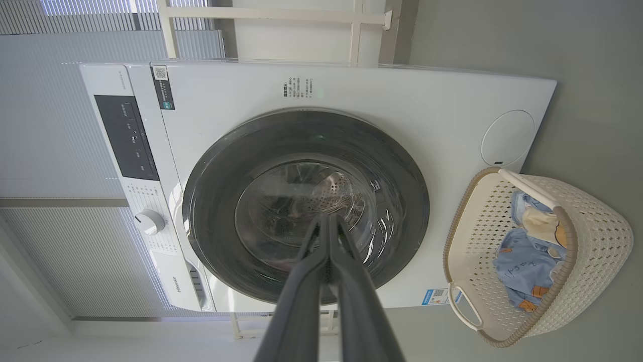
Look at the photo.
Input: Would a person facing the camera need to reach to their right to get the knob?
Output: yes
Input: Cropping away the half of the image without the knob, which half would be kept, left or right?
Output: left
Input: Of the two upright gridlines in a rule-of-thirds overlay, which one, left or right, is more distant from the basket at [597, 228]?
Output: left
